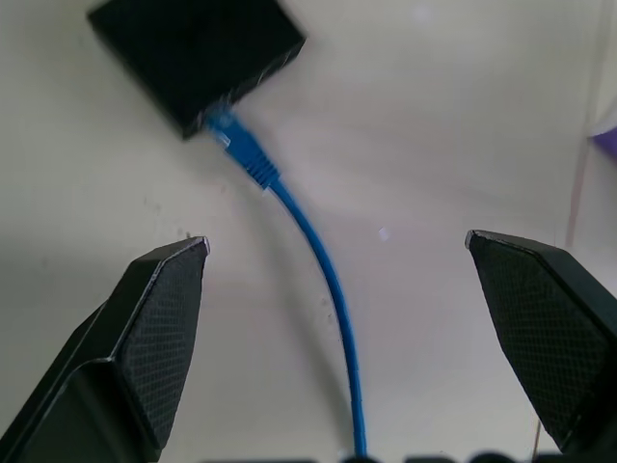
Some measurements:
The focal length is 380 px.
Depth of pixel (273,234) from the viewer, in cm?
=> 13.6
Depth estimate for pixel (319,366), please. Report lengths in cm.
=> 13.8
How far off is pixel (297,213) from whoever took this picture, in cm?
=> 13.7
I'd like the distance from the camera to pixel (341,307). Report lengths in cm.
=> 13.8
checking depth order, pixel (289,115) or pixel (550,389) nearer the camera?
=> pixel (550,389)
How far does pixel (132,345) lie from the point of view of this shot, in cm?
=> 6.0
